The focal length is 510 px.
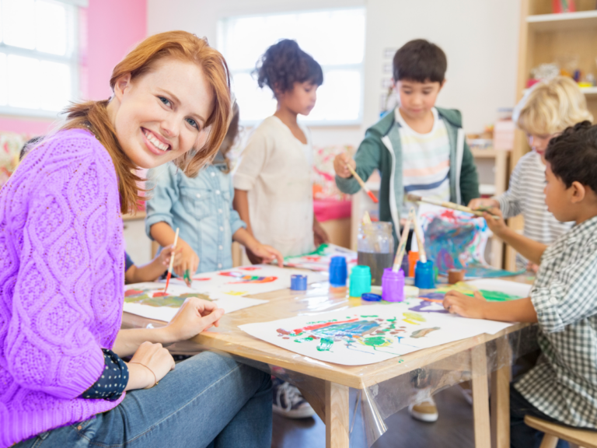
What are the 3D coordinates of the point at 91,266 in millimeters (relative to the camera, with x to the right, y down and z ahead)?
(-259, 53, 635)

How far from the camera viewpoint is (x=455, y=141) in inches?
69.7

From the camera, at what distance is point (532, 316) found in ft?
3.33

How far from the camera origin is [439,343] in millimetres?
847

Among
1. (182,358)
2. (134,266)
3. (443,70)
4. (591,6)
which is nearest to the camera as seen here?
(182,358)

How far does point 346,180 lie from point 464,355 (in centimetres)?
81

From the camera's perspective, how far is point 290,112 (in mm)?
1925

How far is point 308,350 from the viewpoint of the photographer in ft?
2.60

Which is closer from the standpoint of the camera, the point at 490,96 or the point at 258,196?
the point at 258,196

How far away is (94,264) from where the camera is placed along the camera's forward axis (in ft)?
2.10

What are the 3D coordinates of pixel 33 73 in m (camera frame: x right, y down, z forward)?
(-2.51, -1.42, 4.82)

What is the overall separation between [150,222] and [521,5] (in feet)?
8.70

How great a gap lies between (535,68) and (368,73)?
1453 millimetres

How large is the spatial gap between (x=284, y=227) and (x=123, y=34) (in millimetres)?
4446

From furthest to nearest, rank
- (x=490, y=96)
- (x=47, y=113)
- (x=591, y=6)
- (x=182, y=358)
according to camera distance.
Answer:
(x=47, y=113) > (x=490, y=96) > (x=591, y=6) > (x=182, y=358)

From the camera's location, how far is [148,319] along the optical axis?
3.21 feet

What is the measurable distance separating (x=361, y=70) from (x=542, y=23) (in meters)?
1.91

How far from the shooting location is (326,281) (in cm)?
134

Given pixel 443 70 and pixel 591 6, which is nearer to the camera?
pixel 443 70

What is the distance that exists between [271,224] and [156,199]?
1.70ft

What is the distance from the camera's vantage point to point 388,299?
1.13m

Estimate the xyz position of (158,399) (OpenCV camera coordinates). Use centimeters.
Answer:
(-21, 26, 75)

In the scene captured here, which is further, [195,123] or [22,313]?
[195,123]
